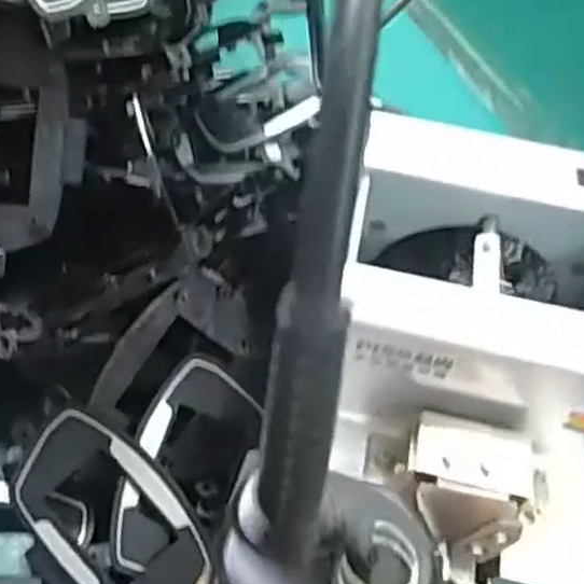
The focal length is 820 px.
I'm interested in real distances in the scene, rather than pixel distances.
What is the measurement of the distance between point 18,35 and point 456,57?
16.58 inches

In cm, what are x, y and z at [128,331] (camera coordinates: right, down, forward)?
(-7.8, 1.9, 38.1)

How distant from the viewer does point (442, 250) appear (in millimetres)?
396

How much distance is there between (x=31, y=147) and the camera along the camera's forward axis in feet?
1.18

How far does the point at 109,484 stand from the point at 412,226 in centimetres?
18.0

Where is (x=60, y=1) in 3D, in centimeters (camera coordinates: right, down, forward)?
(-10.0, -12.5, 35.1)

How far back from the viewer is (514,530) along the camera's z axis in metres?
0.32

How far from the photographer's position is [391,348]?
0.32 meters

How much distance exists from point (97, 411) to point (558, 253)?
0.22m

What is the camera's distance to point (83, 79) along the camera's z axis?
1.417ft

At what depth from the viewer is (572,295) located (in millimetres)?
394

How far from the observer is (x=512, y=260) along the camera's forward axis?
1.270 ft

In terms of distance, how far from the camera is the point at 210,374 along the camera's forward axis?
0.39 m

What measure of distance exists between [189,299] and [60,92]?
111 millimetres

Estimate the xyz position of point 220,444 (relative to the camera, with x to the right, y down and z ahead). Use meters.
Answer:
(-0.035, 0.073, 0.388)

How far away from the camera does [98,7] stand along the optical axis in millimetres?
361

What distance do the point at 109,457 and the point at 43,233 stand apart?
0.10 meters
